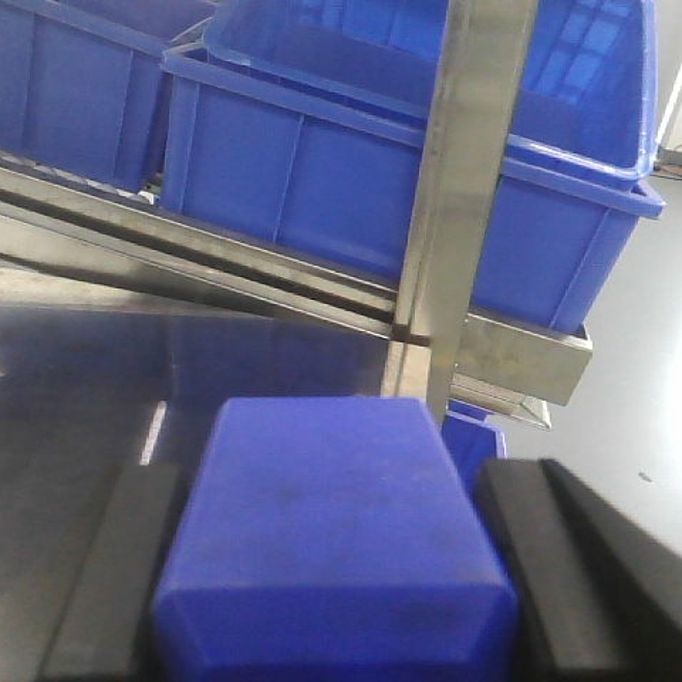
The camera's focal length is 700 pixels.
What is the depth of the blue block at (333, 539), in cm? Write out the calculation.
Physical span: about 3.8 cm
Edge pixels: (176, 539), (488, 539)
Apparent span = 488 - 176 = 312 px
Distance from the camera = focal length * physical span / apparent span = 700 * 3.8 / 312 = 8.5 cm
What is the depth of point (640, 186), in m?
0.63
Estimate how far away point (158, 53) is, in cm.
68.4
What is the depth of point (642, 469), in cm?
169.8
